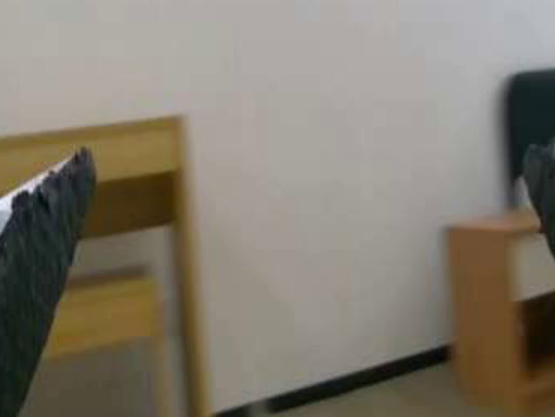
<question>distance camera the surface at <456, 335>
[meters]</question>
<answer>1.854 meters.</answer>
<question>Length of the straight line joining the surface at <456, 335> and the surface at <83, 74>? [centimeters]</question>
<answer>142.9 centimeters.</answer>
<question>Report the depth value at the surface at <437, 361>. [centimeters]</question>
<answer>214.2 centimeters.</answer>
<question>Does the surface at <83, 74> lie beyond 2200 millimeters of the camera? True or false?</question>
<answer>False.</answer>
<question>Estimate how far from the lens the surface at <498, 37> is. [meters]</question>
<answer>2.204 meters.</answer>
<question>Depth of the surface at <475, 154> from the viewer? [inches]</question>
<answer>86.1 inches.</answer>
